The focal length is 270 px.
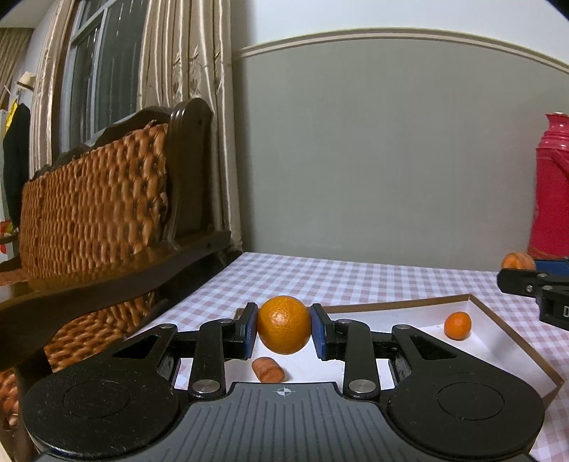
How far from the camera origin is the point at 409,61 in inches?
17.66

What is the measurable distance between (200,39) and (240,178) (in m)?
0.424

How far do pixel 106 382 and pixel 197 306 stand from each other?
377 mm

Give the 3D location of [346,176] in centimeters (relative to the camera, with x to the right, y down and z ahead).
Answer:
(14.3, -15.7, 58.4)

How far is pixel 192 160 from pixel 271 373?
1.663ft

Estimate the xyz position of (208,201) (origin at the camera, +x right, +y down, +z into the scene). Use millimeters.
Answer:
(-192, -109, 645)

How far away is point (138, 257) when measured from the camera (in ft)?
1.480

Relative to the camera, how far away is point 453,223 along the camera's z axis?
51.5 centimetres

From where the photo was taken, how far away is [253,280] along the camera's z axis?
1.686 feet

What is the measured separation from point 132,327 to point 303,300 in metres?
0.461

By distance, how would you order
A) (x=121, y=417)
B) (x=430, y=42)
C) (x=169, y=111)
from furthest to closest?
(x=169, y=111), (x=430, y=42), (x=121, y=417)

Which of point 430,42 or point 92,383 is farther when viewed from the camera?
point 430,42

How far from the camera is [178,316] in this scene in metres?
0.380

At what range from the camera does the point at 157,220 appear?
0.535 metres

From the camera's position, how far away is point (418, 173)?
0.520 metres

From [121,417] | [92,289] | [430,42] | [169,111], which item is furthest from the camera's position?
[169,111]

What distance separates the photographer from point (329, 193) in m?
0.611

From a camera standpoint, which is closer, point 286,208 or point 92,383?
point 92,383

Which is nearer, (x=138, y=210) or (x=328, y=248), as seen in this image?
(x=138, y=210)

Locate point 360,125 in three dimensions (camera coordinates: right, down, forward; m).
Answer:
(0.170, -0.268, 0.540)

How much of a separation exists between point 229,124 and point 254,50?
0.231m

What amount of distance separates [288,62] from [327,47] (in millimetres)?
106

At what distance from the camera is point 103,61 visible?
3.033 feet
